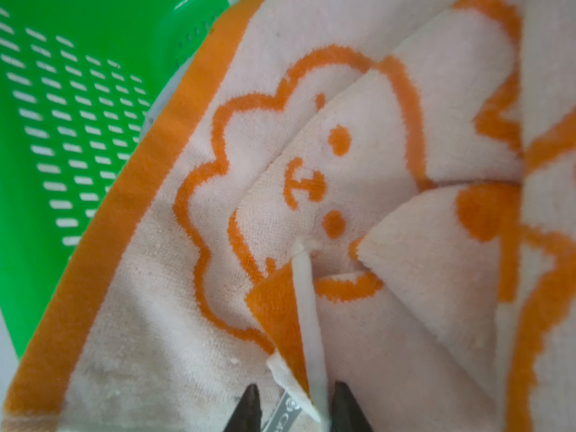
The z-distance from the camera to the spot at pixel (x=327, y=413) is 93 mm.
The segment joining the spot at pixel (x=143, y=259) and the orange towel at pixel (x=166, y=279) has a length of 12 mm.
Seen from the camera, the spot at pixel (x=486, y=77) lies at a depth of 88 mm.
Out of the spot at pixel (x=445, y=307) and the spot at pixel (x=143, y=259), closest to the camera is the spot at pixel (x=445, y=307).
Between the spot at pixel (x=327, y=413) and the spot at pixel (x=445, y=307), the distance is 54 mm.
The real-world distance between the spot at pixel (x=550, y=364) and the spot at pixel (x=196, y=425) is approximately 118 mm.
